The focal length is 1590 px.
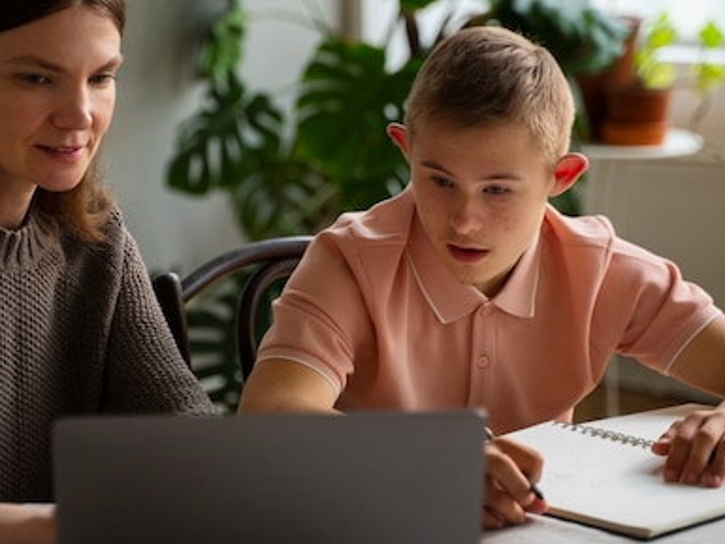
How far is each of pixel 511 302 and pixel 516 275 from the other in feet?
0.09

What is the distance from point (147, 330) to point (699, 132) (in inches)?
86.4

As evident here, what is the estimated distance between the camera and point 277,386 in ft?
4.92

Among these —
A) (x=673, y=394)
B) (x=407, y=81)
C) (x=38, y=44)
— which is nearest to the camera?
(x=38, y=44)

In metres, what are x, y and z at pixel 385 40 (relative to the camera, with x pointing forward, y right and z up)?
(3.80, 0.05, 0.56)

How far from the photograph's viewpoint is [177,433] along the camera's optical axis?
912mm

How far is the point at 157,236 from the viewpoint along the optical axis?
342 centimetres

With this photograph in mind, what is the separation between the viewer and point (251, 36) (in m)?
3.56

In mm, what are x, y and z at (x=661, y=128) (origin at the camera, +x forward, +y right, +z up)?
(3338, 625, 299)

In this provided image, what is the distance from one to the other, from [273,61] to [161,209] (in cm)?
47

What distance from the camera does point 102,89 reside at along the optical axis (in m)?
1.50

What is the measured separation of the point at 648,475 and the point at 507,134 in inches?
13.8

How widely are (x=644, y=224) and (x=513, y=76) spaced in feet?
7.11

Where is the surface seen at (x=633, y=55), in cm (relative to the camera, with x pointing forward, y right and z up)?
(343, 58, 47)

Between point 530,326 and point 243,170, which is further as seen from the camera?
point 243,170

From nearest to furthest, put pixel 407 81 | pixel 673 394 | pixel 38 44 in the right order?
pixel 38 44 → pixel 407 81 → pixel 673 394

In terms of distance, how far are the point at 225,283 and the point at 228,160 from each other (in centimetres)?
30

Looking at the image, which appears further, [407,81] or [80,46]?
[407,81]

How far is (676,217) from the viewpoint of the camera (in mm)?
3612

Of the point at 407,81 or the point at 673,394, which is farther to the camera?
the point at 673,394

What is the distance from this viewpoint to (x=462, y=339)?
5.40ft

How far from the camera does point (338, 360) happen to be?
1554 millimetres

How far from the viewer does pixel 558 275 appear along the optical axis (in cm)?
169
